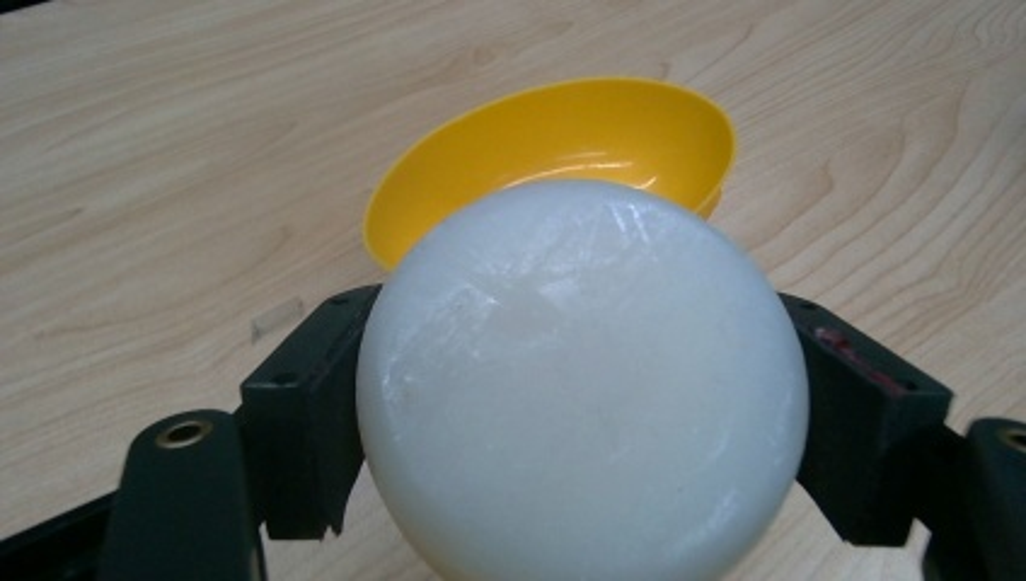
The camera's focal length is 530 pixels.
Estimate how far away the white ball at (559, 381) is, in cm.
7.4
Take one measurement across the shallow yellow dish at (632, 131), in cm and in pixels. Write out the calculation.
True span: about 11.7 cm
Opposite edges: (376, 191), (732, 133)
Apparent span = sqrt((732 - 376)^2 + (191 - 133)^2) = 361 px
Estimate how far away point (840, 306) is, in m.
0.20
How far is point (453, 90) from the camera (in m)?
0.27
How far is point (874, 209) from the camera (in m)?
0.23
